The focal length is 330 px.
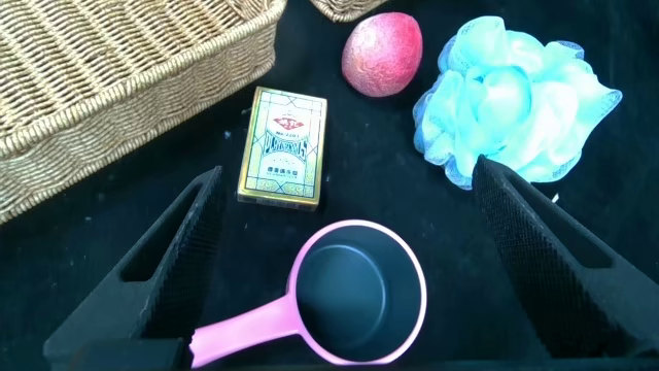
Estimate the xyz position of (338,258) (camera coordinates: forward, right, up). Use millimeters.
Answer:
(256, 12, -57)

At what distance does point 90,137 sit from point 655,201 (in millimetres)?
526

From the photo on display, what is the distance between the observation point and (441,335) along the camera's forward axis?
25.4cm

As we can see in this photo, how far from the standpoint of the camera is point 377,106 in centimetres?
31.7

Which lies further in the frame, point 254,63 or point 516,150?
point 254,63

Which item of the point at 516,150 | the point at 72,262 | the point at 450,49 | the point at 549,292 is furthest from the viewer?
the point at 450,49

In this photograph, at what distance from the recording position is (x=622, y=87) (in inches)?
16.13

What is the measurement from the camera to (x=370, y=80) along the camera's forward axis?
0.287 m

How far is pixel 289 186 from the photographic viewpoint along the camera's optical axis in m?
0.249

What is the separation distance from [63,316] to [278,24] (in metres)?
0.293

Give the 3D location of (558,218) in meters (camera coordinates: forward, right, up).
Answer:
(0.088, 0.063, -0.009)

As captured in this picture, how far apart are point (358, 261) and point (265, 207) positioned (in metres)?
0.084

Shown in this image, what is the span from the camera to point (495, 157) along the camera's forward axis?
250mm

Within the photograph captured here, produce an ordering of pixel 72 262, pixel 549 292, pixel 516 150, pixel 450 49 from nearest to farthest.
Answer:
pixel 549 292 < pixel 72 262 < pixel 516 150 < pixel 450 49

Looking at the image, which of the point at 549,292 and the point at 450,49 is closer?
the point at 549,292

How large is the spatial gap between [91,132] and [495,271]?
1.059 ft

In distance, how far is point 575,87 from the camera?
0.232m

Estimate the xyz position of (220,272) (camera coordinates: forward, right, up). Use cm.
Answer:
(23.5, -7.2, -6.3)

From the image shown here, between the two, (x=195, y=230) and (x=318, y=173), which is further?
(x=318, y=173)

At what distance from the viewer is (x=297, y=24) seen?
1.086 ft

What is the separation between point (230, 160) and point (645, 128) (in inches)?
18.66

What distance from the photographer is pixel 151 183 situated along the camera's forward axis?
0.809ft

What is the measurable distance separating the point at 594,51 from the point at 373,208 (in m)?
0.391
